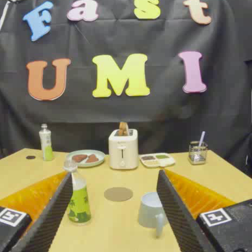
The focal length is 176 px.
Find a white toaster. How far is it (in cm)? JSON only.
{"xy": [123, 150], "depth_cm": 72.0}
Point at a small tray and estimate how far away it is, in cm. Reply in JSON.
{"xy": [157, 159], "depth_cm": 79.2}
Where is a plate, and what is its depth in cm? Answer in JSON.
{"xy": [85, 158], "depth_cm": 85.2}
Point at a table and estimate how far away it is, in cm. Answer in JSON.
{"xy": [4, 179], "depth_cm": 52.2}
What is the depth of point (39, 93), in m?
1.07
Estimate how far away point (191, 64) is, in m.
1.03
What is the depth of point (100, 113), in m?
1.05
